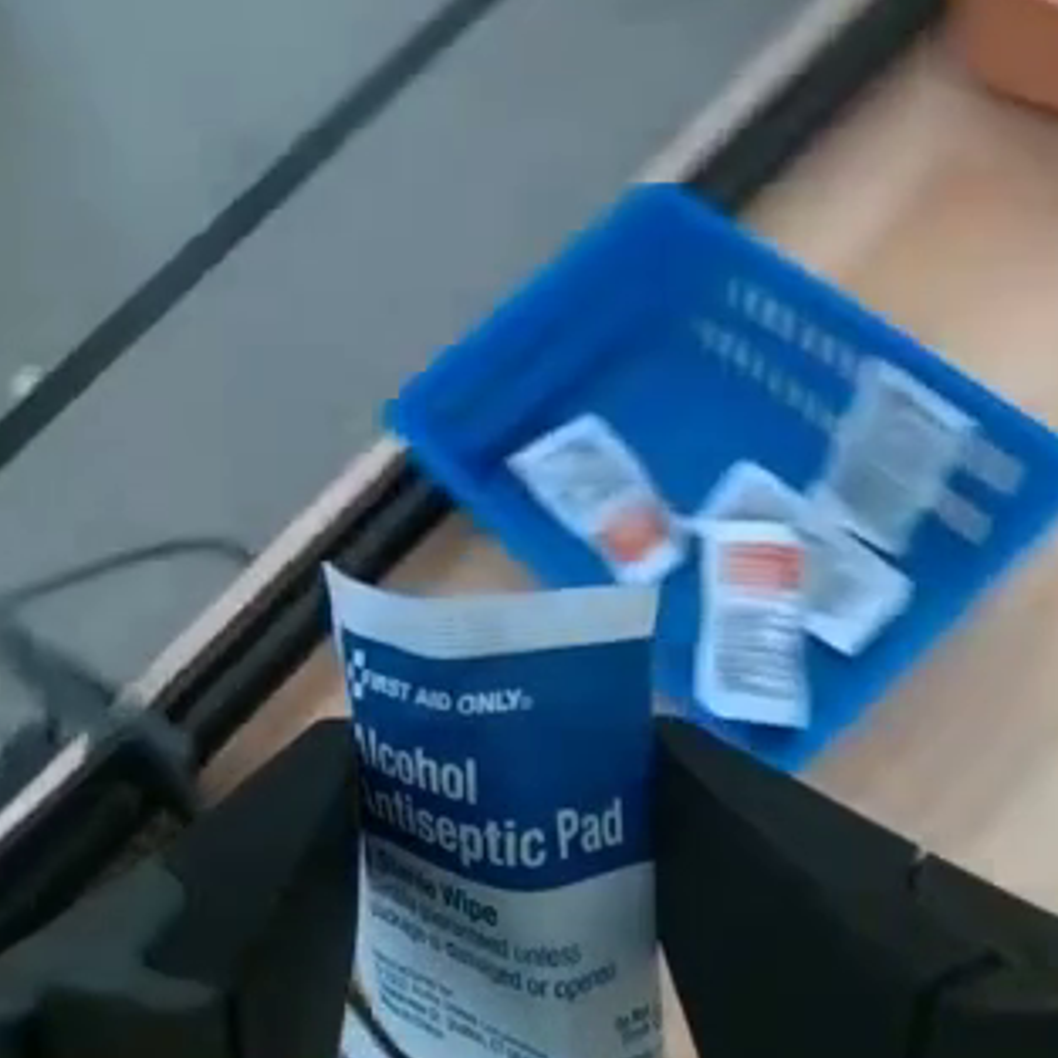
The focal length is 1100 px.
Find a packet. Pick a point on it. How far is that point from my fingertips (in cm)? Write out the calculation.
Where the fingertips would meet: pixel (509, 776), depth ≈ 11.0 cm
Packet: pixel (583, 474), depth ≈ 35.0 cm
Ahead = object depth - fingertip depth = 35.0 - 11.0 = 24.0 cm
Right of the fingertips ≈ 4.6 cm
Down from the fingertips ≈ -5.4 cm
Total distance = √(ahead² + right² + down²) = √(24.0² + 4.6² + (-5.4)²) = 25.0 cm
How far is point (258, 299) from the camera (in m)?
1.542
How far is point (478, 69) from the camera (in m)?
1.611
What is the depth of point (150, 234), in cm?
165.3
